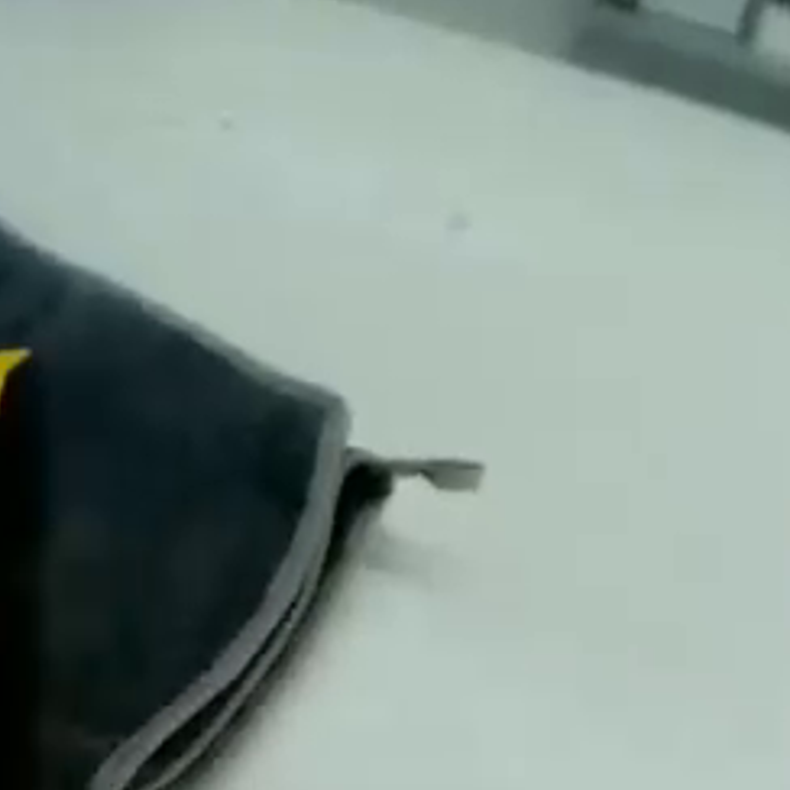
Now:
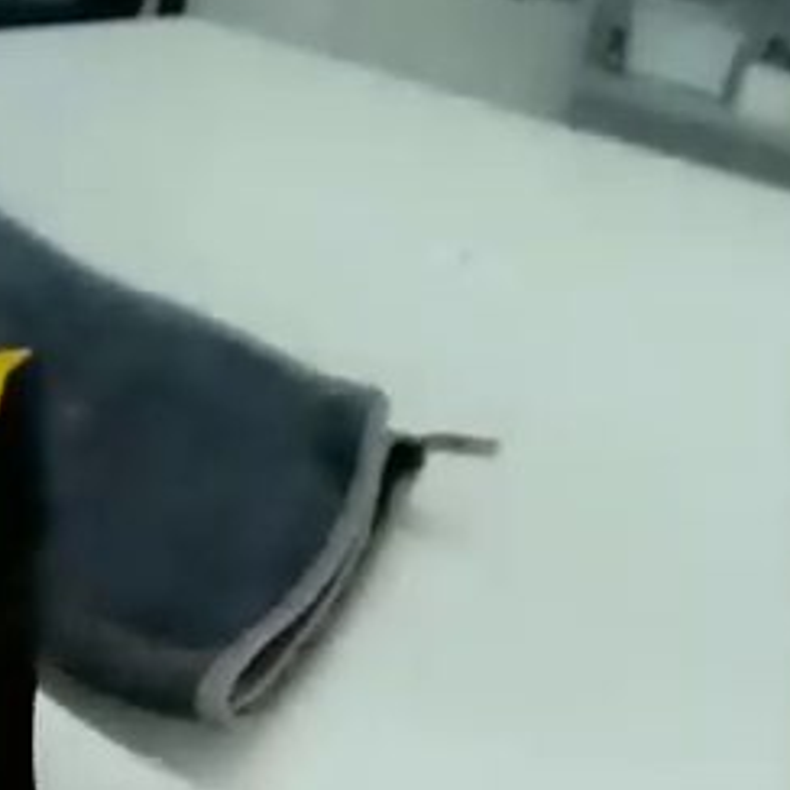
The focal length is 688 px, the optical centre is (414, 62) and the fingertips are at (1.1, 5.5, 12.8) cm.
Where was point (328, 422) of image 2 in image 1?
[275, 437]
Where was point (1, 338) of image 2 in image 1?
out of view
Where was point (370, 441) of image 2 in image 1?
[326, 457]
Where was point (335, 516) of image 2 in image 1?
[276, 559]
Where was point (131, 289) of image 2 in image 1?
[67, 271]
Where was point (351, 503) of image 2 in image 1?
[301, 536]
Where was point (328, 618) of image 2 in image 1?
[265, 682]
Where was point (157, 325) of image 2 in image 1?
[93, 314]
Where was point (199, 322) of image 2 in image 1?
[141, 309]
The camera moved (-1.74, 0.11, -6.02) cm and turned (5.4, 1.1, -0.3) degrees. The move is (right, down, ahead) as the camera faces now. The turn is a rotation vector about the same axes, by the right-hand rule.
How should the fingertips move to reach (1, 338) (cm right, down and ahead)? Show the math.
Same point in image 1: out of view, so can't triangulate
Depth ~ 25.0 cm
Right of the camera ~ -18.6 cm
Down from the camera ~ 12.4 cm
From the fingertips = (right, down, depth) - fingertips = (-18.6, 12.4, 25.0) - (1.1, 5.5, 12.8) = (-19.7, 6.9, 12.2) cm
Would closing now pinch that exact spot? no
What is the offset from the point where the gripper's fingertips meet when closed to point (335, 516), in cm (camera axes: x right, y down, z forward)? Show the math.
Same point in image 1: (276, 559)
Lens distortion: too large to triangulate
Depth ~ 21.4 cm
Right of the camera ~ -3.0 cm
Down from the camera ~ 16.9 cm
From the fingertips = (right, down, depth) - fingertips = (-3.0, 16.9, 21.4) - (1.1, 5.5, 12.8) = (-4.1, 11.4, 8.6) cm
Would closing now pinch that exact spot? no
